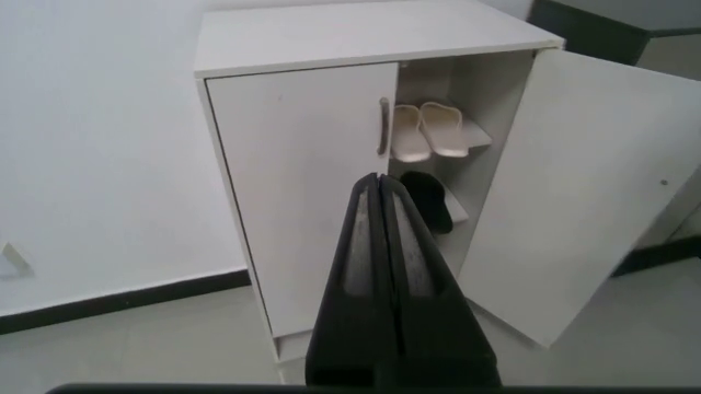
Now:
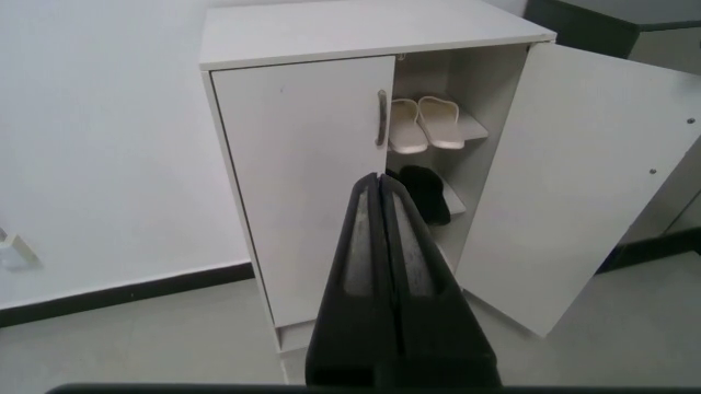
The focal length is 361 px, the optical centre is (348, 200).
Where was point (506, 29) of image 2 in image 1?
[512, 35]
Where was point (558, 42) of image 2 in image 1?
[566, 48]
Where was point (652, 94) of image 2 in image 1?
[664, 103]
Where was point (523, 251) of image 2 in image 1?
[527, 260]
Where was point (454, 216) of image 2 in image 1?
[456, 223]
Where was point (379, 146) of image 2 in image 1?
[381, 155]
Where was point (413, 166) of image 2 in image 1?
[415, 172]
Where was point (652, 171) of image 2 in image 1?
[663, 182]
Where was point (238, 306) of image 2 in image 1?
[235, 314]
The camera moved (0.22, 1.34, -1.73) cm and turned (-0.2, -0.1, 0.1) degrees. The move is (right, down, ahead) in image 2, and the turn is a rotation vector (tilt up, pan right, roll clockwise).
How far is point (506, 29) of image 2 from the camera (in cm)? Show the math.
In image 1: (512, 35)
Lens distortion: small
Without the rotation = (512, 35) rotated by (0.2, 0.1, -0.1) degrees = (513, 33)
Disparity in x = 513 - 506 = 7 px, too small to triangulate
Depth ≈ 51.2 cm
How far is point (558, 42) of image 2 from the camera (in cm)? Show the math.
In image 1: (566, 48)
Lens distortion: small
Without the rotation = (566, 48) rotated by (0.2, 0.1, -0.1) degrees = (567, 46)
Disparity in x = 567 - 558 = 9 px, too small to triangulate
Depth ≈ 68.6 cm
